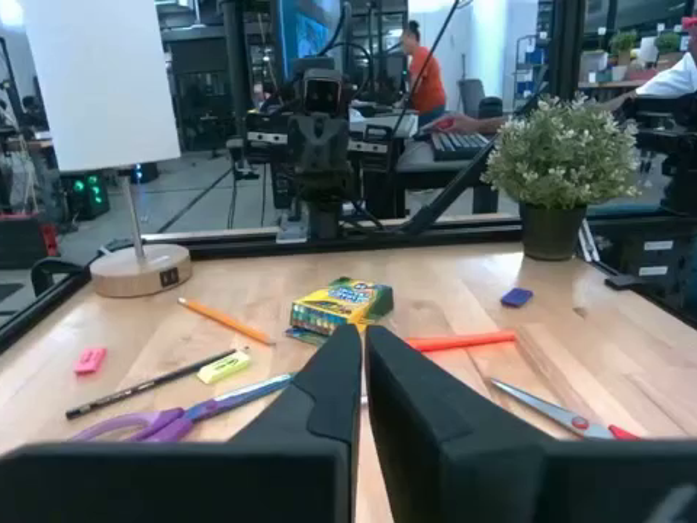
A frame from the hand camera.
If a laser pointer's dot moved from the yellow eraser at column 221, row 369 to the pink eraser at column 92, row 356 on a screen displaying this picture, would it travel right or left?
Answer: Left
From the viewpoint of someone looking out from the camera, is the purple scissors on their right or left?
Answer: Left
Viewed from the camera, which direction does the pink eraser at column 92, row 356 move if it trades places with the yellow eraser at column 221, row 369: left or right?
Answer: Right
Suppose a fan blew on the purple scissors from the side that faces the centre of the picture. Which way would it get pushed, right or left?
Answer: Left
